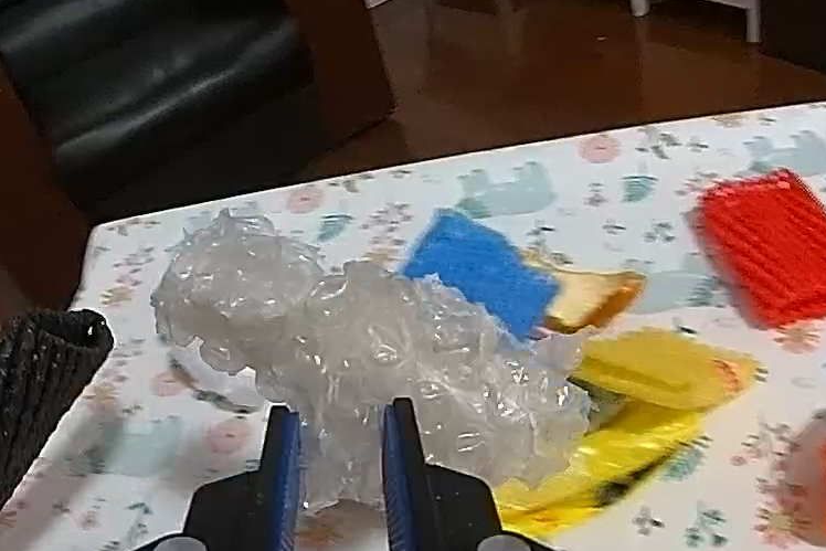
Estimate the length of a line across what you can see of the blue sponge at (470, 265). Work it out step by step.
True size ≈ 5.3 cm
Endpoints: (420, 238), (547, 306)
Size in pixels = √((547 - 420)² + (306 - 238)²) = 144 px
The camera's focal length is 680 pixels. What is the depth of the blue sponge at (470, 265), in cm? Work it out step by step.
Depth = focal length · true size / size in pixels = 680 · 5.3 / 144 = 25.0 cm
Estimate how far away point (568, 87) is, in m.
1.466
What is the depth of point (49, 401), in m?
0.189
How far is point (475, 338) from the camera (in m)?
0.147
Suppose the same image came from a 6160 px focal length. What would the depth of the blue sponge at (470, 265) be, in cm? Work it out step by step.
Depth = focal length · true size / size in pixels = 6160 · 5.3 / 144 = 226.7 cm
